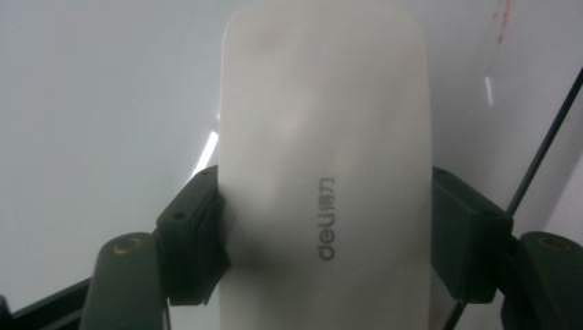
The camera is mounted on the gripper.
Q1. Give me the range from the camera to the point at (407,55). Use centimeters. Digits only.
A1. 8.1

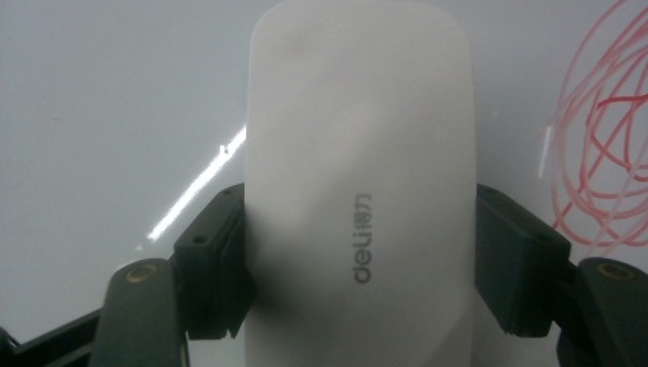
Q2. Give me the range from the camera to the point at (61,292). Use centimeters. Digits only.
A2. 10.9

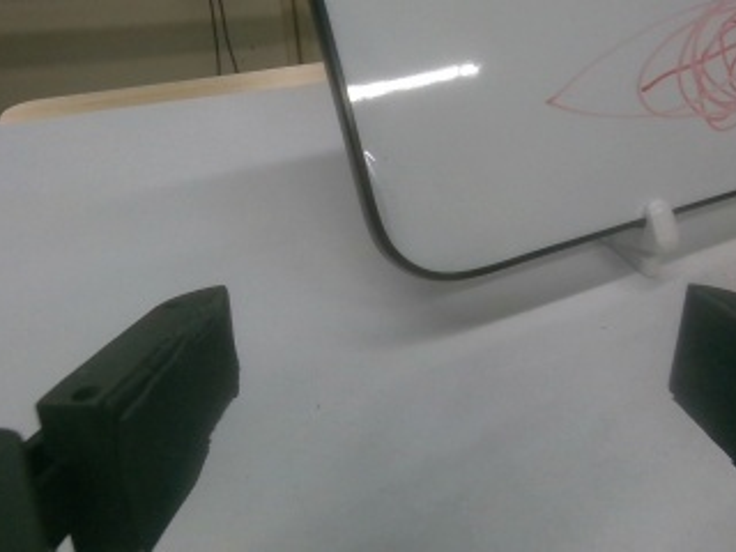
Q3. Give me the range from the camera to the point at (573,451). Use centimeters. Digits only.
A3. 16.8

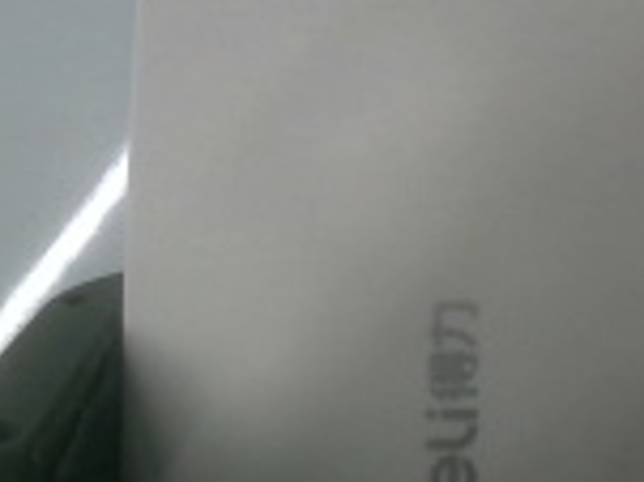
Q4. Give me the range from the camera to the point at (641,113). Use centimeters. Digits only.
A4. 8.4

